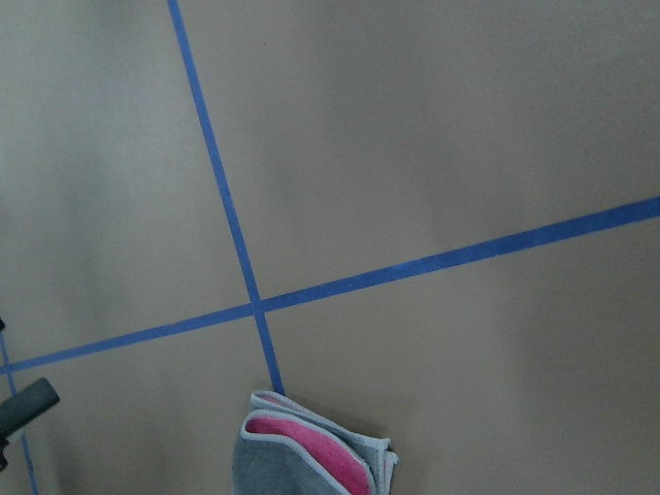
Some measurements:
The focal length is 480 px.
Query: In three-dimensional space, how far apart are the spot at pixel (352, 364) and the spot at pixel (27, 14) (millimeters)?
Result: ~488 mm.
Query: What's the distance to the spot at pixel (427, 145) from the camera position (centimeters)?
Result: ~29.5 cm.
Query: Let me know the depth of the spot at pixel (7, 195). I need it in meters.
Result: ~0.536 m.
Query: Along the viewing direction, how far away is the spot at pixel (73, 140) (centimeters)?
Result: ~47.0 cm.
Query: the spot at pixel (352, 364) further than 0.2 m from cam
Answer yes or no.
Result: Yes.
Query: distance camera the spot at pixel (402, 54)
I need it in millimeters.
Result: ~299 mm.
